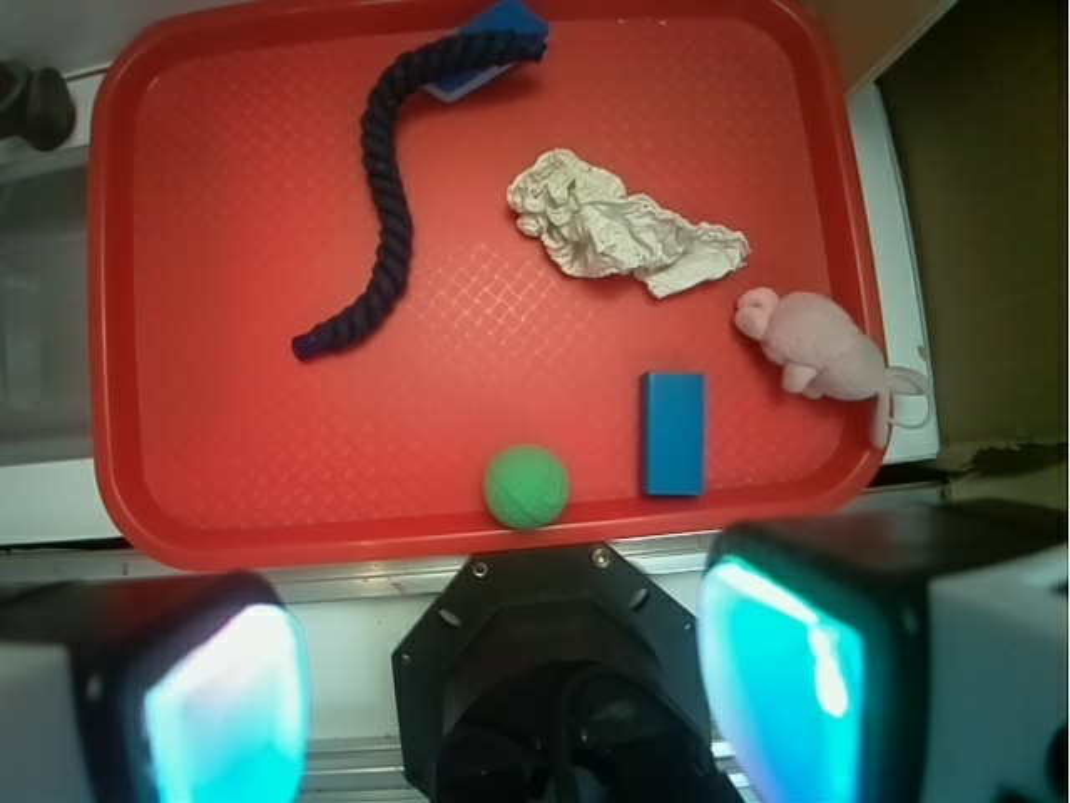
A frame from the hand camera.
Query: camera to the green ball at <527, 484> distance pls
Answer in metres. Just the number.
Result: 0.248
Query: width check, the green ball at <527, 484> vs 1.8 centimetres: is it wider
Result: Yep
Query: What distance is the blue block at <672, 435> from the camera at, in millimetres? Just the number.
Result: 269
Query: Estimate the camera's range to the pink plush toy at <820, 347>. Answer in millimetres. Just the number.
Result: 252
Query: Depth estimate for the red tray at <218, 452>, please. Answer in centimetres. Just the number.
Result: 27.6
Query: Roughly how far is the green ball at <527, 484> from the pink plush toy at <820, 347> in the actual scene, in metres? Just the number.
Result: 0.150
